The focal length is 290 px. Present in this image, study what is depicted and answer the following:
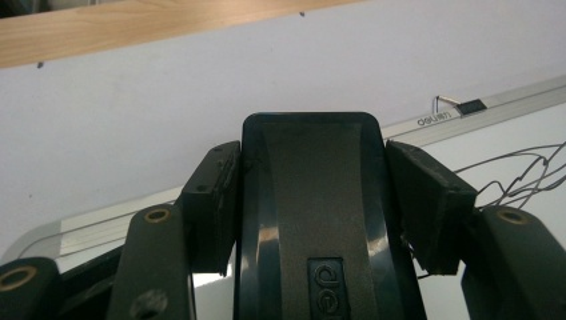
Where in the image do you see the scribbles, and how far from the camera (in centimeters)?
(527, 174), 15.9 centimeters

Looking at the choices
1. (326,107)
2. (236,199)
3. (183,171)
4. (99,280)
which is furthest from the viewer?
(326,107)

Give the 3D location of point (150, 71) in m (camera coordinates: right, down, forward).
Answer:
(-0.094, -0.063, 0.204)

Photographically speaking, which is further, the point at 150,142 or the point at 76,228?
the point at 150,142

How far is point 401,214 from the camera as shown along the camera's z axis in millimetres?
84

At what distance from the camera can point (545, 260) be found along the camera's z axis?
0.173ft

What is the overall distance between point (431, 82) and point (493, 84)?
44mm

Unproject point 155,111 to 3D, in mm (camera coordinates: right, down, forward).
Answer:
(-82, -31, 185)

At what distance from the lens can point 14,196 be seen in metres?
0.153

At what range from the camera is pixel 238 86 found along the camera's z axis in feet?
0.648

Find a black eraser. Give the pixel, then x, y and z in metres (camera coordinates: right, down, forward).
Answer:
(314, 220), at (0.008, 0.016, 0.079)

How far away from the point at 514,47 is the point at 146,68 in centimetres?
28.1

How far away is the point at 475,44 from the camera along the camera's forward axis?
0.226m

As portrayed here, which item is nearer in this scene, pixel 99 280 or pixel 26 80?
pixel 99 280

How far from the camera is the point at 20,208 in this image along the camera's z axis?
0.150m

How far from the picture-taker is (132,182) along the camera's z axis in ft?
0.522

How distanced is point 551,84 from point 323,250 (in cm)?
22.2

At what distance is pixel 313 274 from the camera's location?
72 mm

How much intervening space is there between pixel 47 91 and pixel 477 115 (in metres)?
0.275
